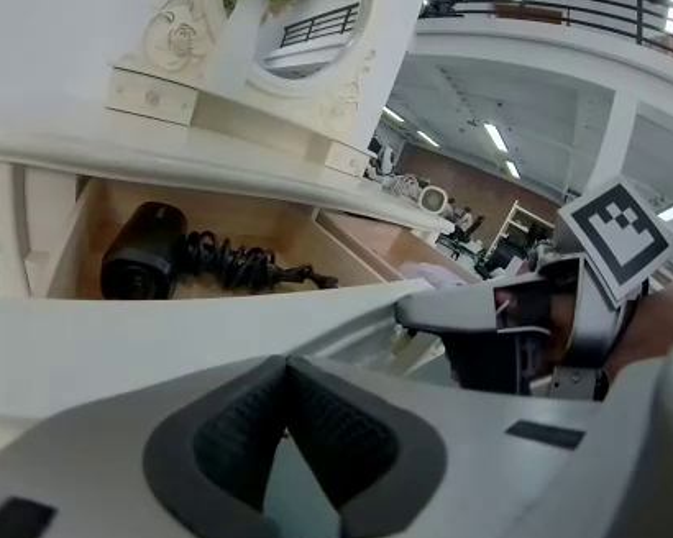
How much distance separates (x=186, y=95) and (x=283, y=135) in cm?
29.6

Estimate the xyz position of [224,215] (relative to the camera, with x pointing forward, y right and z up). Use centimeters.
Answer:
(31.8, -15.8, 7.4)

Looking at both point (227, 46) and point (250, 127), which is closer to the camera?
point (227, 46)

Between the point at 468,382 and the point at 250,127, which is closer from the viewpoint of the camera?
the point at 468,382

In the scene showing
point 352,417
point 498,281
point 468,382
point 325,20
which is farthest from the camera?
point 325,20

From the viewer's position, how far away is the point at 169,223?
209mm

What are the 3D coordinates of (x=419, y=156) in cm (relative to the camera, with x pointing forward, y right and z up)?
(538.0, 200.5, 252.8)

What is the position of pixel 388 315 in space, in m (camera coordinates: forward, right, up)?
(0.175, 0.036, -0.032)

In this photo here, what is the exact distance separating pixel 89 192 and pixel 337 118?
71.9 cm

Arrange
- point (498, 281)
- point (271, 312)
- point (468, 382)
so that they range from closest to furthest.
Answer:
point (271, 312)
point (498, 281)
point (468, 382)

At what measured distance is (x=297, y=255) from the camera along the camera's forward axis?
386 millimetres

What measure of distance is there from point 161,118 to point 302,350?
48.3cm

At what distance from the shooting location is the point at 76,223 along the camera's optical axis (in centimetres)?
12.4

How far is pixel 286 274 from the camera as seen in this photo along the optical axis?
0.936 ft

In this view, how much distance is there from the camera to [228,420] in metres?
0.072

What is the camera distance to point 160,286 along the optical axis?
0.582 feet

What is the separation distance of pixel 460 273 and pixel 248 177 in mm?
494

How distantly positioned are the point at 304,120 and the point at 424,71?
11.685 ft

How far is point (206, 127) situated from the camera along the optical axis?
0.455 meters

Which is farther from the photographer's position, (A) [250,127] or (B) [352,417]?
(A) [250,127]

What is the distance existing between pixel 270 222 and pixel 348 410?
33.9cm

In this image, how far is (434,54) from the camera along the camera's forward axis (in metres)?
2.229

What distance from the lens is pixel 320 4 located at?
3144 millimetres
